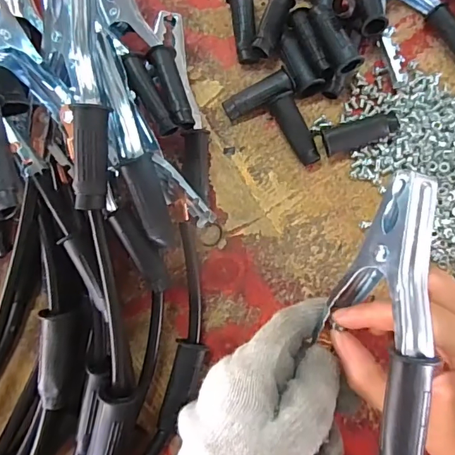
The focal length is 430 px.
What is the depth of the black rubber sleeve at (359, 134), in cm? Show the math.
Endpoints: (322, 143), (399, 125)
Real size ≈ 6.5 cm
Size in pixels = √((399 − 322)² + (143 − 125)²) = 79 px
Depth = focal length × real size ÷ size in pixels = 430 × 6.5 ÷ 79 = 35.4 cm
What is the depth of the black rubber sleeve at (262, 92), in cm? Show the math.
Endpoints: (225, 115), (291, 78)
Real size ≈ 6.3 cm
Size in pixels = √((291 − 225)² + (115 − 78)²) = 76 px
Depth = focal length × real size ÷ size in pixels = 430 × 6.3 ÷ 76 = 35.6 cm
